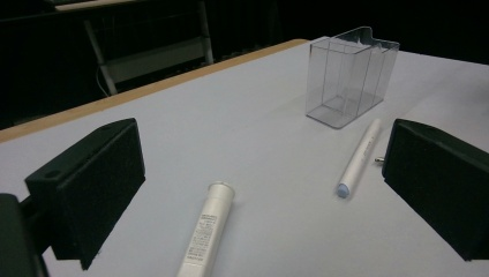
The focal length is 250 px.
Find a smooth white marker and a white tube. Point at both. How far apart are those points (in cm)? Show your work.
Smooth white marker: pixel (348, 181), depth ≈ 24.4 cm
White tube: pixel (197, 262), depth ≈ 18.2 cm
Gap in the image plane ≈ 14.5 cm
Depth gap = 24.4 − 18.2 = 6.2 cm
Distance = √(gap in the image plane² + depth gap²) = √(14.5² + 6.2²) = 15.8 cm
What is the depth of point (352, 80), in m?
0.300
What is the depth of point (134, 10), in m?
1.102
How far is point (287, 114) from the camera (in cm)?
38.0
